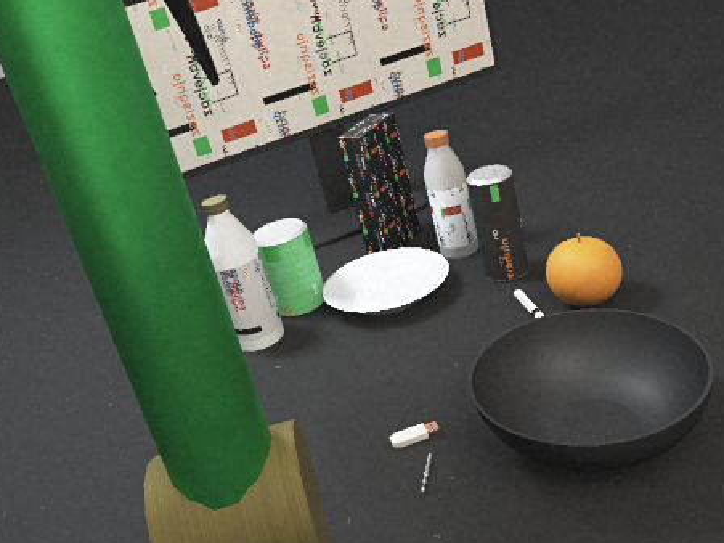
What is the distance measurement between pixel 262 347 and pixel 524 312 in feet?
1.021

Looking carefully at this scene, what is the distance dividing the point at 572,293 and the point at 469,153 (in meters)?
0.599

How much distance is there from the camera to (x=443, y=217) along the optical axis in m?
1.036

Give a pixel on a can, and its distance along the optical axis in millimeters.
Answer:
(498, 222), 933 millimeters

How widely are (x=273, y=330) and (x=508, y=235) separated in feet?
0.988

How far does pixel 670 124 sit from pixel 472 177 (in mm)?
531

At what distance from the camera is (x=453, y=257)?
1.061 metres

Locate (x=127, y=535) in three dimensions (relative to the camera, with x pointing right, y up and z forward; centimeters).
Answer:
(-21.4, -24.2, 71.8)

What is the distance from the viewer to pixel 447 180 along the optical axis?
1011 mm

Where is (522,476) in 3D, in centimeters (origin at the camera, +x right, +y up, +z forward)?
(13.3, -17.0, 67.8)

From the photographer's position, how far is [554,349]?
0.768 metres

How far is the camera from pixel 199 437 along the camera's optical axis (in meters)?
0.454

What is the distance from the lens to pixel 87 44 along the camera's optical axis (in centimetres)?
36.8

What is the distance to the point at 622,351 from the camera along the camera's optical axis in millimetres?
749

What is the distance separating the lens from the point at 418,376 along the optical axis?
0.839 meters

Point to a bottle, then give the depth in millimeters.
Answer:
(448, 198), 1021 millimeters
